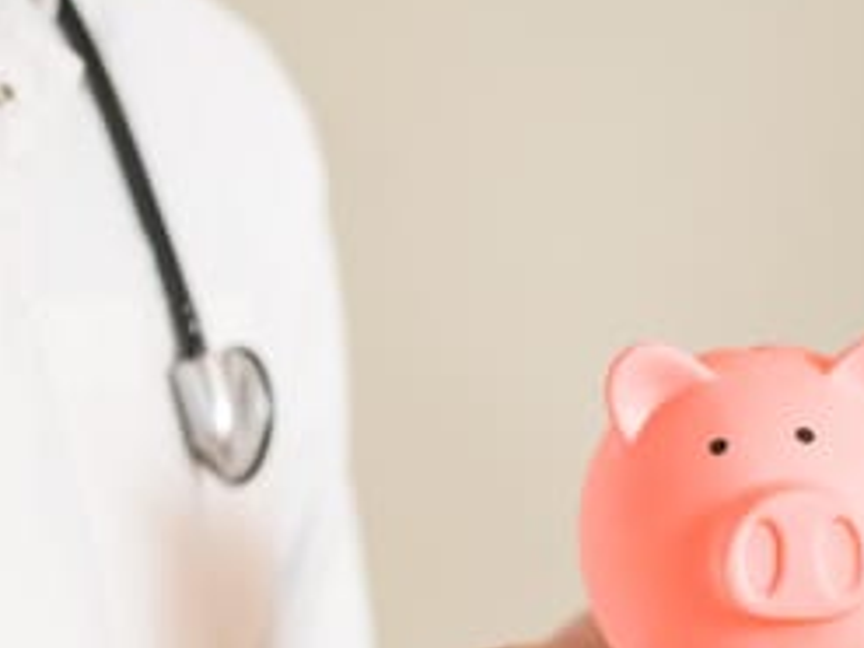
I'm trying to figure out if the spot at pixel column 29, row 246 or the pink piggy bank is closer to the camera. Which? -> The pink piggy bank is closer to the camera.
In three-dimensional space, how far apart are the stethoscope chest piece seen at column 225, row 411 and the pink piggy bank seen at column 767, row 534? -> I'd say 27.9 centimeters.
Report the depth difference of the spot at pixel column 190, row 614 with respect to the spot at pixel column 802, row 425. -> Something like 19.6 centimeters.
How far does the camera sit from the stethoscope chest piece? -> The depth is 122.4 centimeters.
